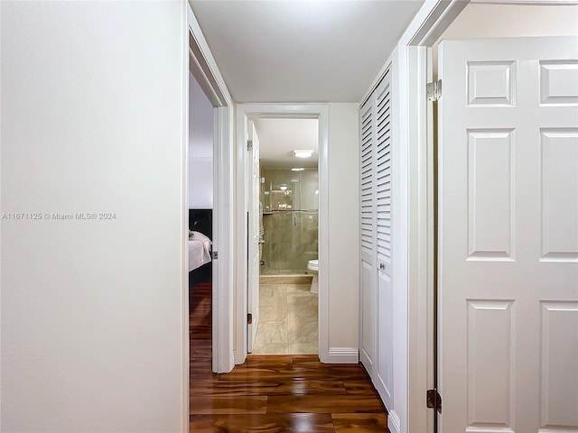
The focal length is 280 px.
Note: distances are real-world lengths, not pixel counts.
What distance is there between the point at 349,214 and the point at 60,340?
6.77ft

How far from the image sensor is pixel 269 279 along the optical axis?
4.86m

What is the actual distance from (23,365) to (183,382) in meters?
0.80

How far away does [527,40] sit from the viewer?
130 cm

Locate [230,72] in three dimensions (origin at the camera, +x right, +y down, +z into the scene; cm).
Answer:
(-39, -97, 185)

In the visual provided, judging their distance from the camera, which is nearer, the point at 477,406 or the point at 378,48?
the point at 477,406

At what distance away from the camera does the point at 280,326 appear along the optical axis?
3021mm

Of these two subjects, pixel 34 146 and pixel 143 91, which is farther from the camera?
pixel 143 91

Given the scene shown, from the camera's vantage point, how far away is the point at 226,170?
2.16m

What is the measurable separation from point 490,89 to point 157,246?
64.2 inches

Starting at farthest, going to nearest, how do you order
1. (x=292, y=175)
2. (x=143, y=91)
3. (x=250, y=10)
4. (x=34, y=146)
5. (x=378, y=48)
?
(x=292, y=175) → (x=378, y=48) → (x=250, y=10) → (x=143, y=91) → (x=34, y=146)

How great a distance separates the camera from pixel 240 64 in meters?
1.75

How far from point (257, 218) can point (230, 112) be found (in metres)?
1.16

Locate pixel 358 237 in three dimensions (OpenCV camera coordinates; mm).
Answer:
(598, 181, 2355)

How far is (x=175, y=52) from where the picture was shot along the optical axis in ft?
3.65

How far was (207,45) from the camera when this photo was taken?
1518 millimetres

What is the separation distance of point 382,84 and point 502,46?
64 centimetres

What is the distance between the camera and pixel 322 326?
236cm

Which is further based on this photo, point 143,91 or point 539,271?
point 539,271

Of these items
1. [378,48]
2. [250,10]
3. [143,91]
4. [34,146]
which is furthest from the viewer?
[378,48]

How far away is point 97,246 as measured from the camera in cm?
68

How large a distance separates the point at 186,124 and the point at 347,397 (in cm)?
198

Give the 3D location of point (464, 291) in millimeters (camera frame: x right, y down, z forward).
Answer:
(844, 362, 1323)
